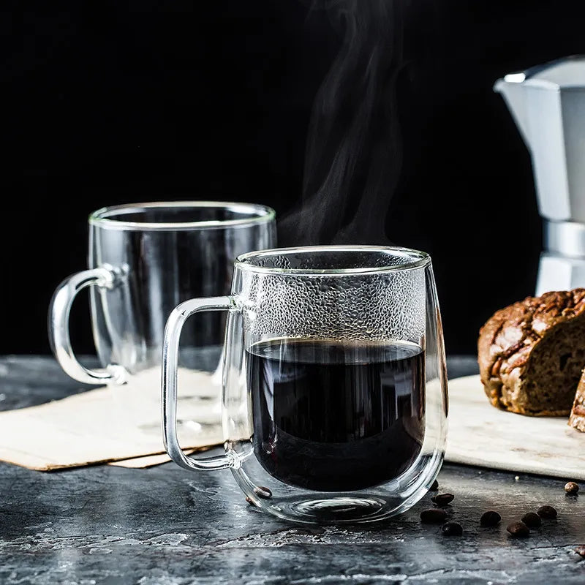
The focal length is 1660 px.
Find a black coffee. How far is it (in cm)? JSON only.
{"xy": [336, 410], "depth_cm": 67.3}
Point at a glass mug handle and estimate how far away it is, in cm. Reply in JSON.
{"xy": [172, 382], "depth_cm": 69.2}
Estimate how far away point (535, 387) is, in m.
0.848
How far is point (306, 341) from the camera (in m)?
0.679
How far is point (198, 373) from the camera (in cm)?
83.3
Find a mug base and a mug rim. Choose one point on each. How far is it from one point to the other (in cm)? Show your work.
Mug base: pixel (337, 508), depth ≈ 69.4 cm
Mug rim: pixel (371, 270), depth ≈ 67.5 cm
Difference across the image ≈ 10.0 cm
Depth difference = 69.4 - 67.5 = 1.9 cm
Distance = √(difference across the image² + depth difference²) = √(10.0² + 1.9²) = 10.2 cm
